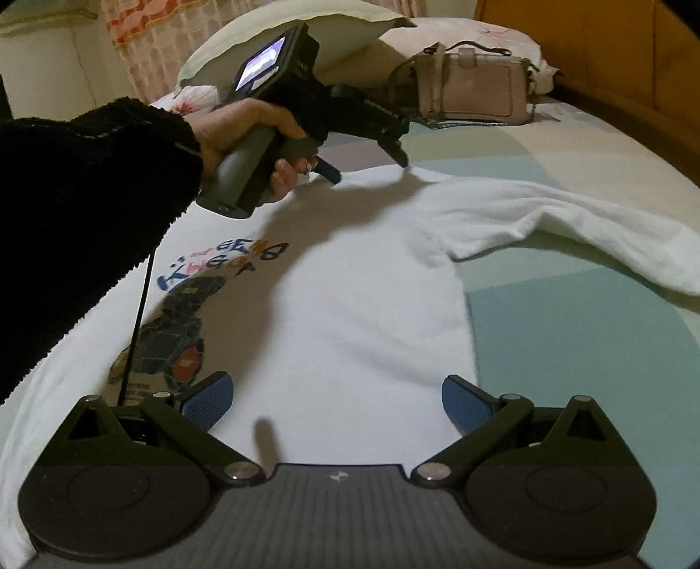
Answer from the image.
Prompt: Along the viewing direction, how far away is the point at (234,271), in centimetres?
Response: ~26.8 cm.

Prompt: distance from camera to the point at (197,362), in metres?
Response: ~0.201 m.

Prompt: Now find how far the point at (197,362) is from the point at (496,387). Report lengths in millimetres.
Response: ~182 mm.

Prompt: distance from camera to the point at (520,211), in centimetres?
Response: ~22.1 cm.

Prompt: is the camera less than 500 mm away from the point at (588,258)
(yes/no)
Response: Yes.

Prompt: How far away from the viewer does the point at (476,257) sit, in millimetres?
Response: ~218 mm.

